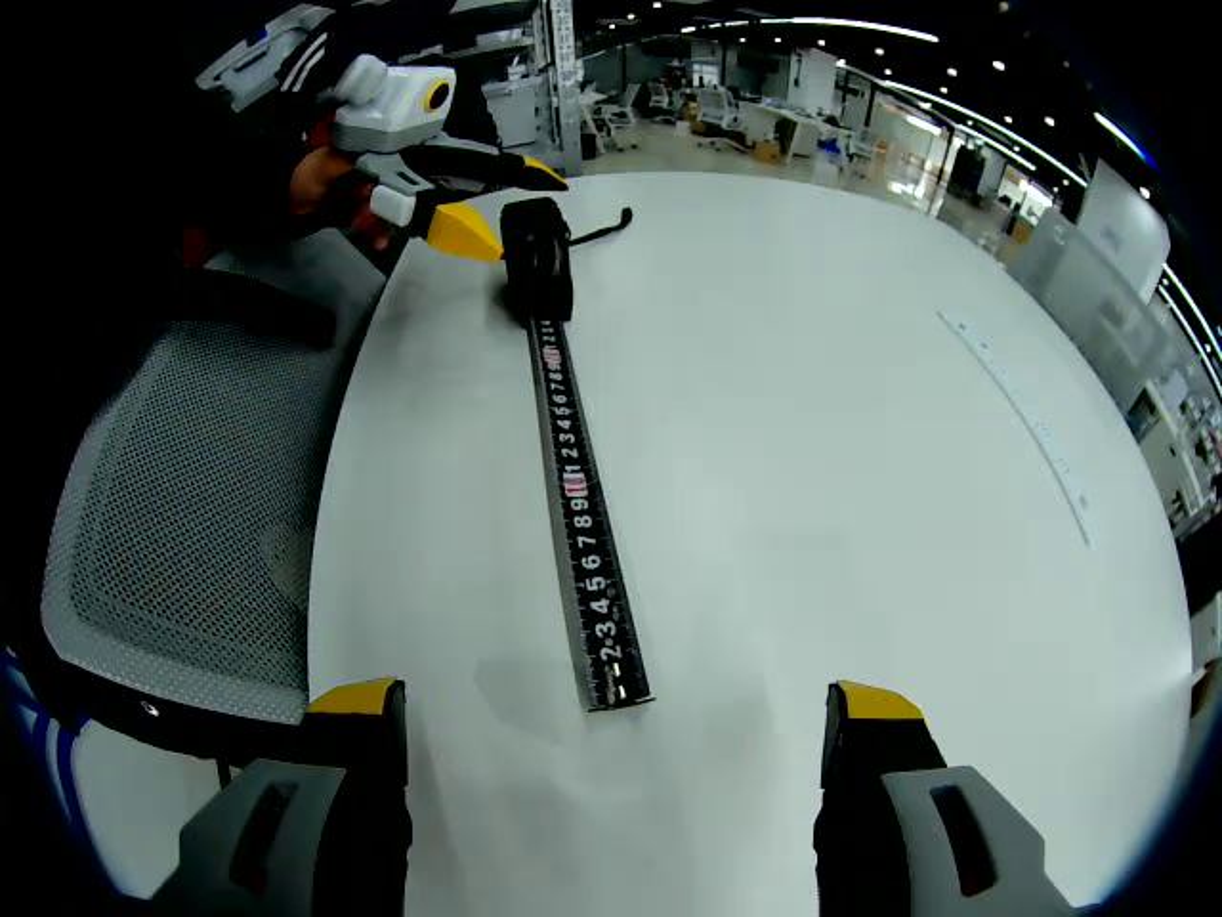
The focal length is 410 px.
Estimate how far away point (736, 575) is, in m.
0.17
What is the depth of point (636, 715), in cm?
14.8
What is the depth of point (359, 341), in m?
0.31
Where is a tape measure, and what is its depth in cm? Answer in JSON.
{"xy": [608, 660], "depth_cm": 14.9}
